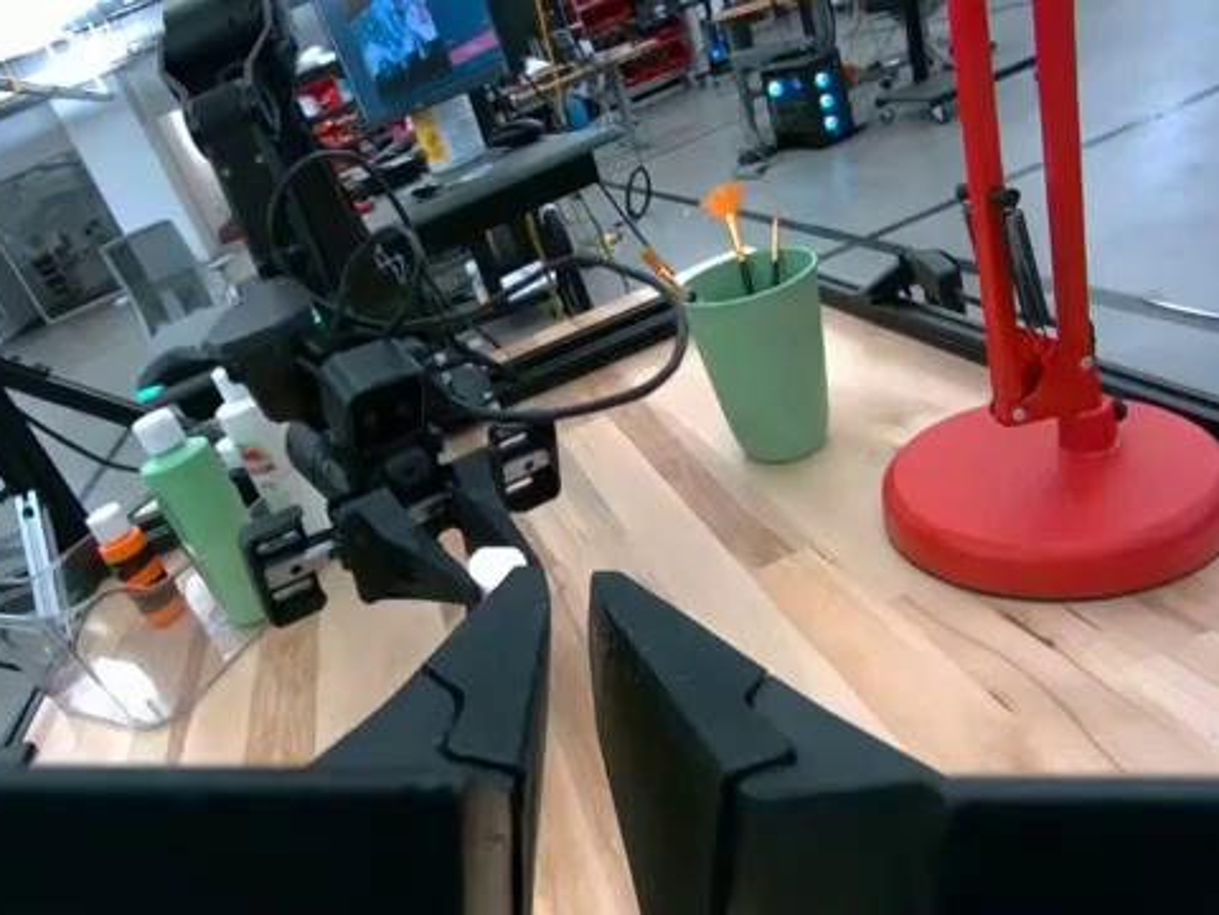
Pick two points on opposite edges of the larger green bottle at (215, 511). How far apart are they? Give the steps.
Actual span ≈ 4.8 cm
Edges: (178, 534), (239, 497)
Span in the image = √((239 − 178)² + (534 − 497)²) = 71 px
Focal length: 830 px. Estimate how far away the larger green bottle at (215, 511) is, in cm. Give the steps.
Depth = focal length × actual span ÷ span in the image = 830 × 4.8 ÷ 71 = 56.1 cm
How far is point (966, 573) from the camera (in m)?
0.39
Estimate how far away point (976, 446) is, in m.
0.44
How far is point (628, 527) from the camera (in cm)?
54.6
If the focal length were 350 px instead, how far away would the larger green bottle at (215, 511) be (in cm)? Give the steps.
Depth = focal length × actual span ÷ span in the image = 350 × 4.8 ÷ 71 = 23.7 cm
